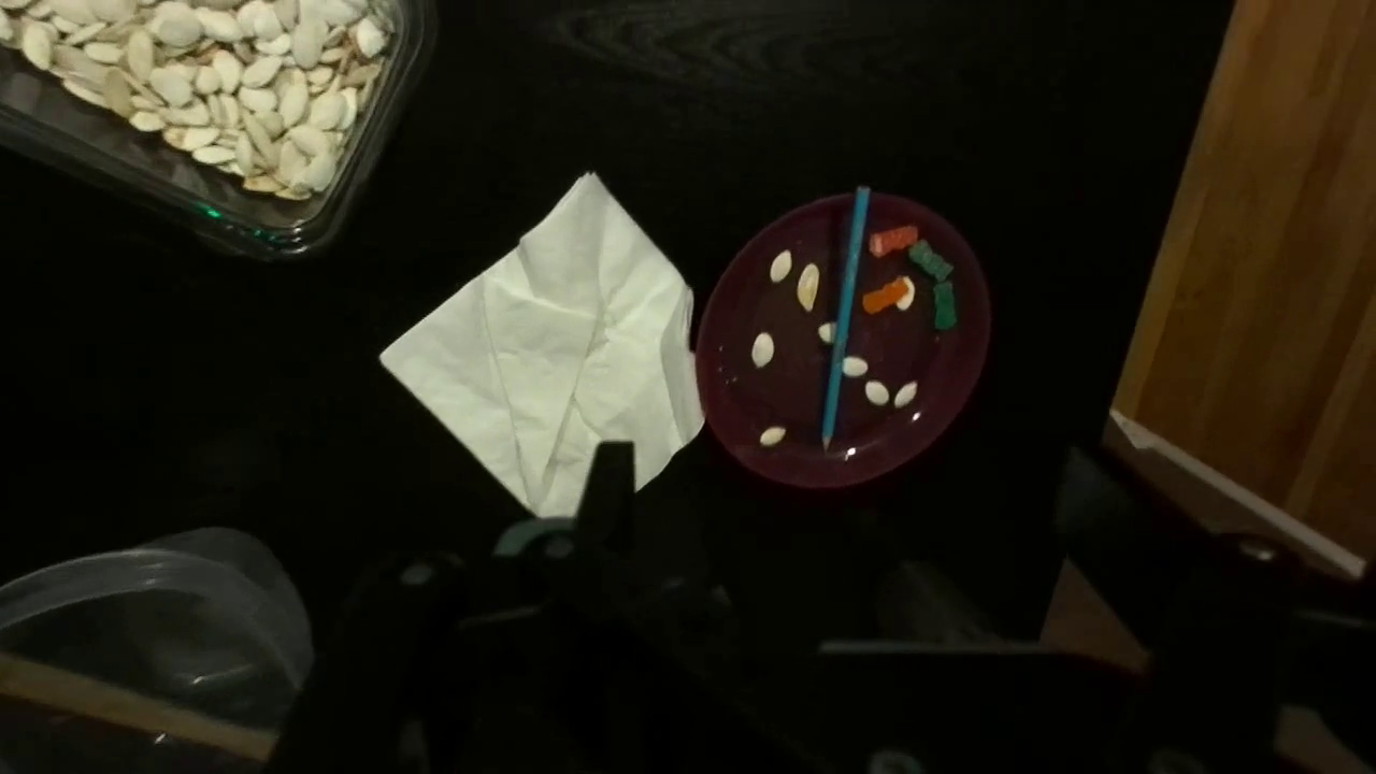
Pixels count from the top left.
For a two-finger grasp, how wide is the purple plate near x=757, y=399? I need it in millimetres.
190 millimetres.
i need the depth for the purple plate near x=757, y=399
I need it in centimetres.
50 centimetres.
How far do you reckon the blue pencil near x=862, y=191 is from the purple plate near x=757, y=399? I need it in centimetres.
14 centimetres.
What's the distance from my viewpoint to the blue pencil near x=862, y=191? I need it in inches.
18 inches.
